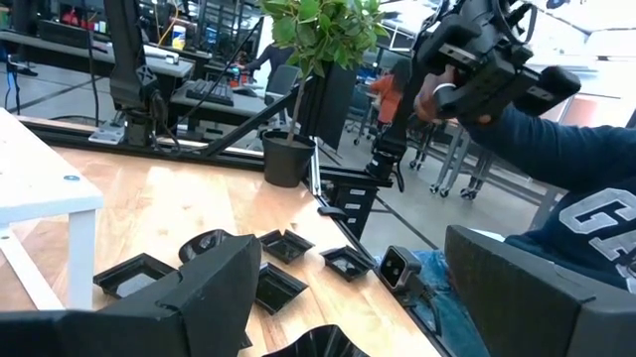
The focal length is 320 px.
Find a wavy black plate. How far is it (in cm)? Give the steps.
Pixel: (209, 239)
Edge pixels: (179, 255), (226, 232)
Apparent size = sqrt((226 - 179)^2 + (255 - 232)^2) = 52 px
Actual size ≈ 6.3 cm
Depth = focal length * actual size / apparent size = 320 * 6.3 / 52 = 38.8 cm
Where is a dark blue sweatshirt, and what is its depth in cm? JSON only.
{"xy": [574, 158], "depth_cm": 47.5}
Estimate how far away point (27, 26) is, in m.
0.95
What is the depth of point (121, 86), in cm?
60.2
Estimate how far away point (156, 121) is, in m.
0.67
